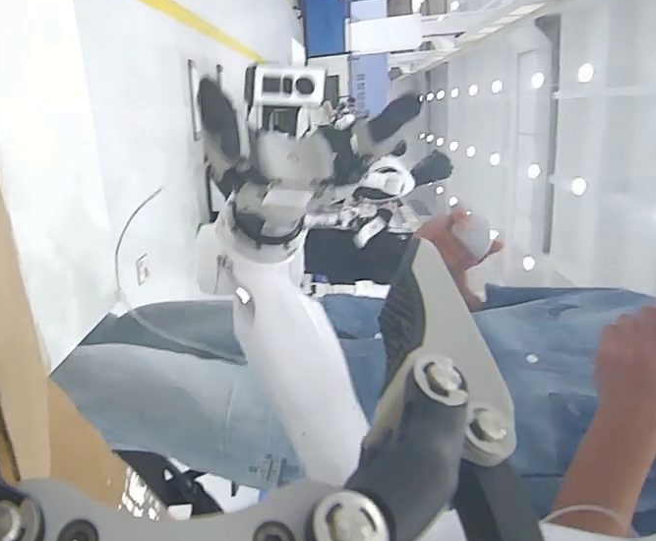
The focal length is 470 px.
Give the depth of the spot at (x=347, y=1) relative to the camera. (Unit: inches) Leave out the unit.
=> 307.7
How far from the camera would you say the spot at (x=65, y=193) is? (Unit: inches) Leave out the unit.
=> 18.9
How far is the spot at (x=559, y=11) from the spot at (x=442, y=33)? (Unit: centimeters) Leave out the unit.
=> 168.1
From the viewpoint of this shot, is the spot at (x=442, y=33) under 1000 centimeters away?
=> yes
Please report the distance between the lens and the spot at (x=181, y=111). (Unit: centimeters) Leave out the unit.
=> 253.8
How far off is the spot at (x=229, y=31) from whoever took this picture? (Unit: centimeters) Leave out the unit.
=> 358.9
